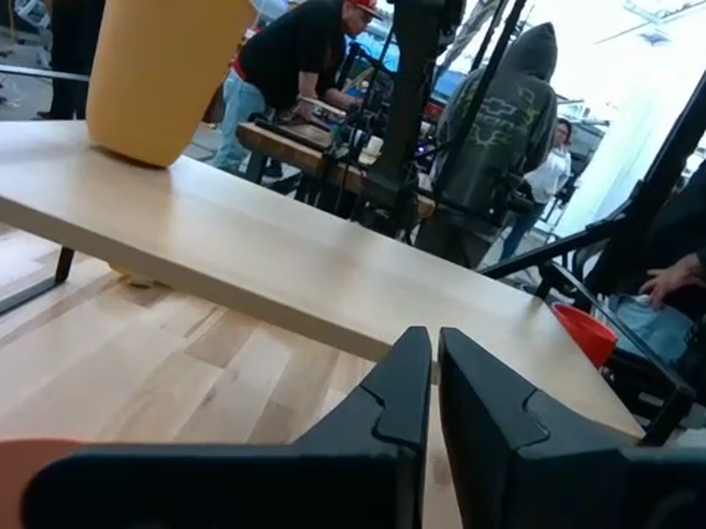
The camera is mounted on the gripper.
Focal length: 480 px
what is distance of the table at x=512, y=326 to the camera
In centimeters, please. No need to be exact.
33 cm
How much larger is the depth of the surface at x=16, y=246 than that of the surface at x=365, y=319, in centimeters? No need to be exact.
22 cm
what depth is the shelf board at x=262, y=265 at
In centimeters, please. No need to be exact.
26 cm
